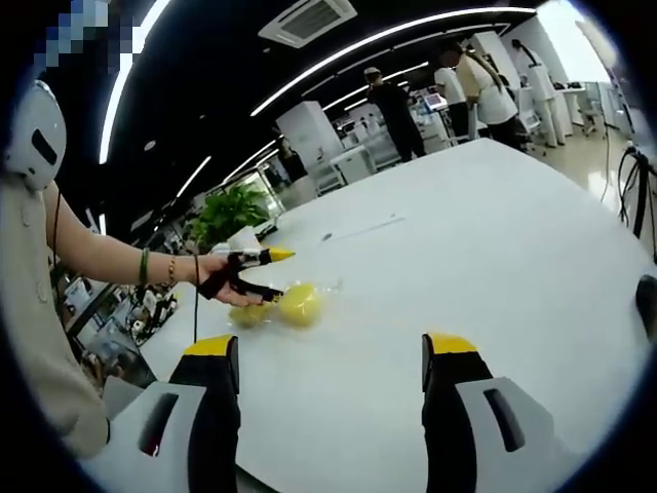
> How far does the camera sit from the white table at pixel (493,267)?
24.1 centimetres or so.
> Report the point-to-point distance between the white table at pixel (493,267) and point (320,376).
Approximately 28.1 centimetres.
> Checking: how far is point (306,68) from my camera right now?
Depth: 306.8 centimetres.
